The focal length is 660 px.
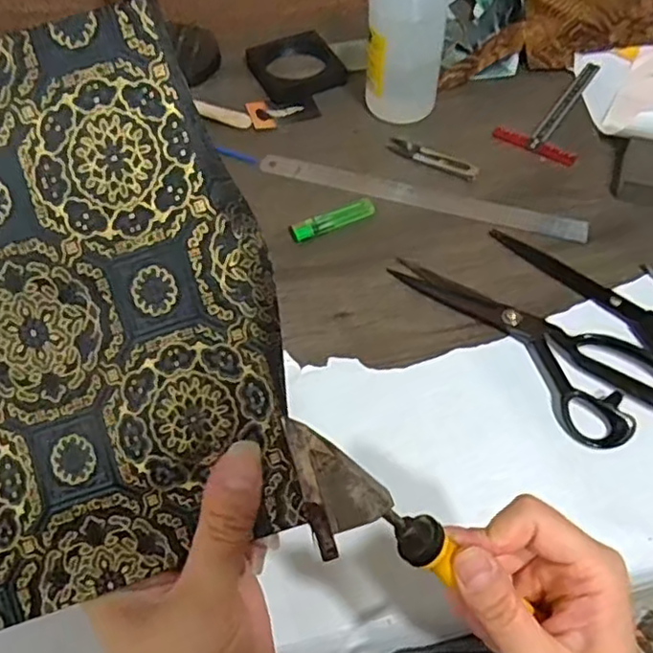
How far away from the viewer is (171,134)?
234mm

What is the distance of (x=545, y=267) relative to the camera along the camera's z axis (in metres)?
0.59

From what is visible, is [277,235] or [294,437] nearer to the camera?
[294,437]

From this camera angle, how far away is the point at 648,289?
0.57 meters

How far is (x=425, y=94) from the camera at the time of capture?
2.317ft

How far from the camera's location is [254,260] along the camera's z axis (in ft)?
0.80

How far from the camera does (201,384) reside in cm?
24.3

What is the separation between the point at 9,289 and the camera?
0.779 feet

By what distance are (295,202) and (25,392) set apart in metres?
0.43

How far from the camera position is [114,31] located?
23.1 centimetres

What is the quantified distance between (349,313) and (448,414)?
0.12 m

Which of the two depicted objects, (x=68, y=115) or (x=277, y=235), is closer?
(x=68, y=115)

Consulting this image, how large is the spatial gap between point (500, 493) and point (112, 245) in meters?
0.34

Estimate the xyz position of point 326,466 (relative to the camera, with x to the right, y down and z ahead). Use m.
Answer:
(0.000, 0.053, 0.248)

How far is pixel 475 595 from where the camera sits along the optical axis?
0.899 feet

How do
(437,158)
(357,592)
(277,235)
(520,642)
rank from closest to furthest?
(520,642) < (357,592) < (277,235) < (437,158)

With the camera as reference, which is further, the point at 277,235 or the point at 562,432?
the point at 277,235

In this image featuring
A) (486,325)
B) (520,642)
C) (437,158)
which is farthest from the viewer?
(437,158)

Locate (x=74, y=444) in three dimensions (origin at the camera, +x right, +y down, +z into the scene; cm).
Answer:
(-9.4, 4.4, 24.5)

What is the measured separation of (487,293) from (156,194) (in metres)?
0.40

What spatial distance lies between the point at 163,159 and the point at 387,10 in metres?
0.48

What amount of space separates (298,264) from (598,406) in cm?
27.7

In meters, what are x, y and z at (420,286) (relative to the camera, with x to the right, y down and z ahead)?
(0.083, -0.035, 0.581)
